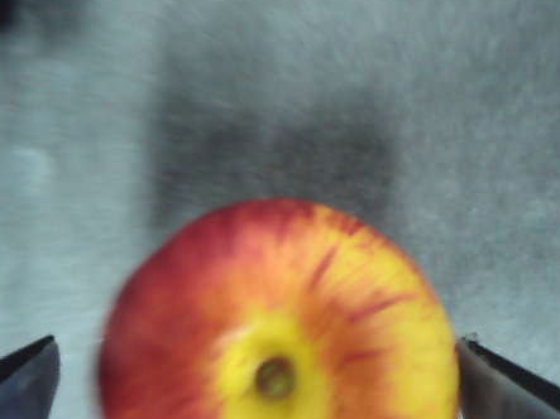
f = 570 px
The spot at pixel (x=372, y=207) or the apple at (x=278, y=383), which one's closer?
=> In this photo, of the apple at (x=278, y=383) and the spot at pixel (x=372, y=207), the one closer to the camera is the apple at (x=278, y=383).
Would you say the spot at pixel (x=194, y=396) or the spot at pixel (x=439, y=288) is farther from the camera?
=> Of the spot at pixel (x=194, y=396) and the spot at pixel (x=439, y=288), the one with the larger depth is the spot at pixel (x=439, y=288).
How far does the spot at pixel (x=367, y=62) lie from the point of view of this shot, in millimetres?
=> The camera is separated from the spot at pixel (x=367, y=62) by 158 mm.
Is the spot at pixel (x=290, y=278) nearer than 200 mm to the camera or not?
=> Yep
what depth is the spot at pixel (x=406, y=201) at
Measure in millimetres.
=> The camera sees the spot at pixel (x=406, y=201) at a depth of 158 mm.
